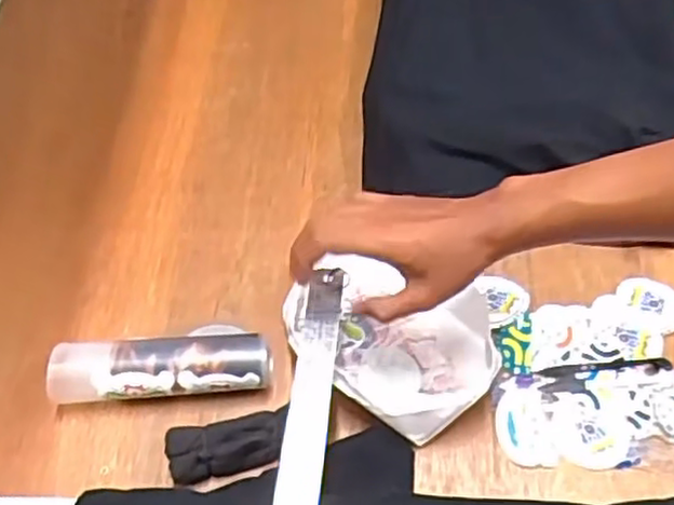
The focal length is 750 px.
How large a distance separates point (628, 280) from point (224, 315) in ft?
1.273

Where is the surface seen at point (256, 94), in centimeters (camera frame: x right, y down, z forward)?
(-9.5, -18.8, 89.0)

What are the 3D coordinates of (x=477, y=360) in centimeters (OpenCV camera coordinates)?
(12.7, 9.8, 67.0)

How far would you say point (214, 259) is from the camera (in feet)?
2.435

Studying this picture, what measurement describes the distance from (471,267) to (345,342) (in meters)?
0.173

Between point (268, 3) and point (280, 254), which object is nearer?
point (280, 254)

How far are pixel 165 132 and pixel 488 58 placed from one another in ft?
1.213

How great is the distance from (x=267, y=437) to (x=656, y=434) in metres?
0.329

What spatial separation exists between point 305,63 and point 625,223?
0.527 metres

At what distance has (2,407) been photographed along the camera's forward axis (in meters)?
0.680

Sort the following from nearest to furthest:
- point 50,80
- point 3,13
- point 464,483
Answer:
point 464,483
point 50,80
point 3,13

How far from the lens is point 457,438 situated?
0.634 m

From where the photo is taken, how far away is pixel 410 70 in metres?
0.792

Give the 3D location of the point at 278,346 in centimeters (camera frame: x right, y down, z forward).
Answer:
(-5.5, 8.8, 69.9)

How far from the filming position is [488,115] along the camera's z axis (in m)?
0.748

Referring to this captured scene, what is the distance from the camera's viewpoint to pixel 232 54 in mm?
907

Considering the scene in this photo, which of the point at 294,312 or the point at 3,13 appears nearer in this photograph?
the point at 294,312

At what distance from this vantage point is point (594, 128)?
0.709m

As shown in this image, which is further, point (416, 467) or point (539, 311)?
point (539, 311)

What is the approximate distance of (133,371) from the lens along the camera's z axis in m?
0.636

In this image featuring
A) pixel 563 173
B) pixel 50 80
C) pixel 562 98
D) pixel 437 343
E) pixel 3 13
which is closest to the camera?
pixel 563 173

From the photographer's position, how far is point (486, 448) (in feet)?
2.065

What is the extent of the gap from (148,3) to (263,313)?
49.7cm
